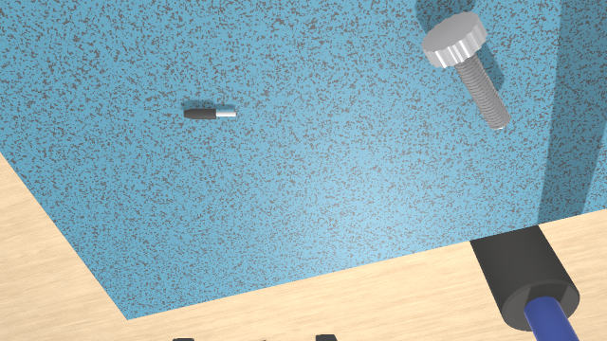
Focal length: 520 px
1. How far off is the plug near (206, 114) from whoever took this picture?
462 mm
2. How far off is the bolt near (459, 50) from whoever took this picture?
395 mm
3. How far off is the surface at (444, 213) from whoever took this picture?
549 mm
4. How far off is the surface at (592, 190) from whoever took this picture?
538 mm
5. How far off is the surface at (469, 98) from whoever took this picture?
472 mm
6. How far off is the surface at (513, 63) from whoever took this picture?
454 mm
